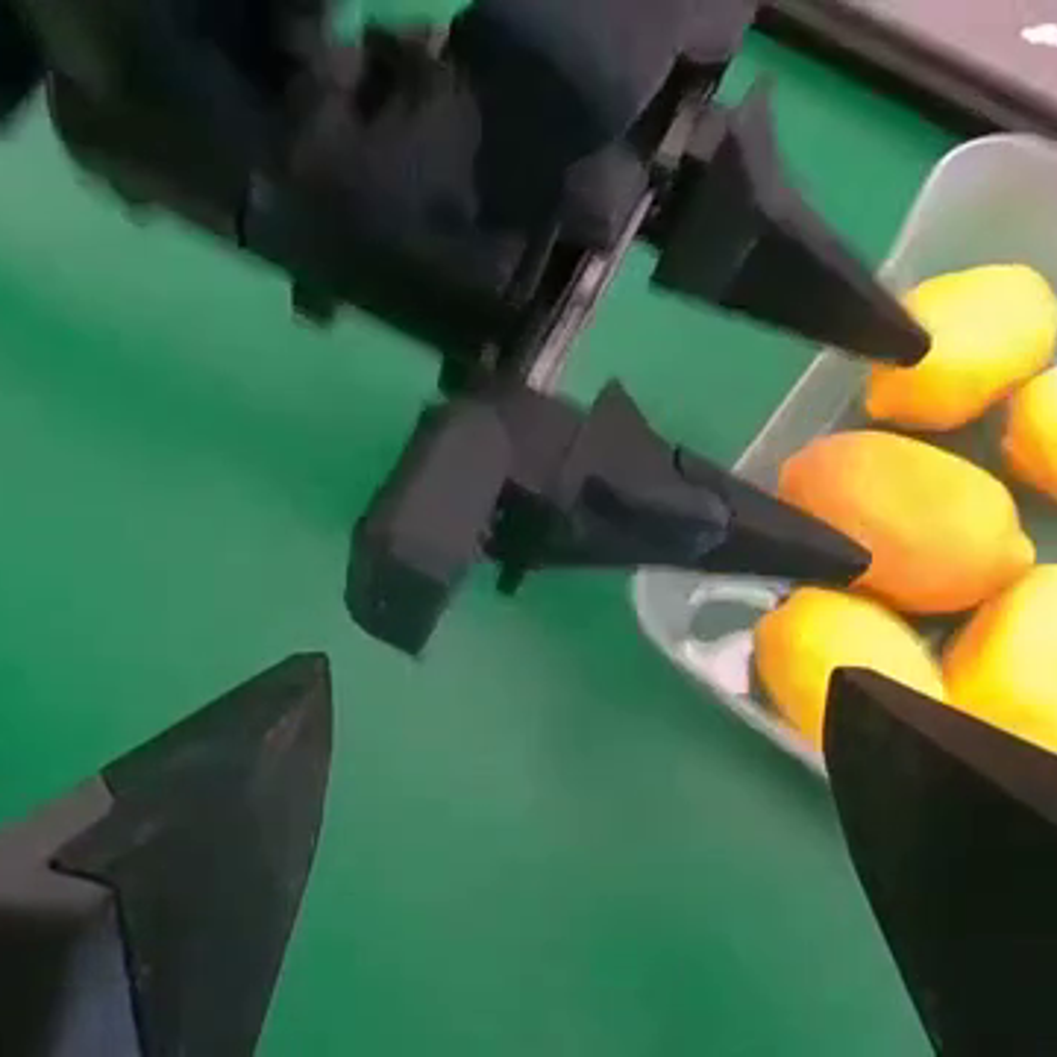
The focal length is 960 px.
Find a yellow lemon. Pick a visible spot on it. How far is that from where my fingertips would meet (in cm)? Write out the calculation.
Where the fingertips would meet: at (594, 695), depth ≈ 10.9 cm
Yellow lemon: at (988, 309), depth ≈ 30.2 cm
Ahead = object depth − fingertip depth = 30.2 − 10.9 = 19.3 cm
Right of the fingertips ≈ 14.4 cm
Down from the fingertips ≈ -8.9 cm
Distance = √(ahead² + right² + down²) = √(19.3² + 14.4² + (-8.9)²) = 25.7 cm
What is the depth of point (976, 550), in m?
0.282
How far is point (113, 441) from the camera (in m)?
0.411
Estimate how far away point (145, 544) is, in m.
0.392
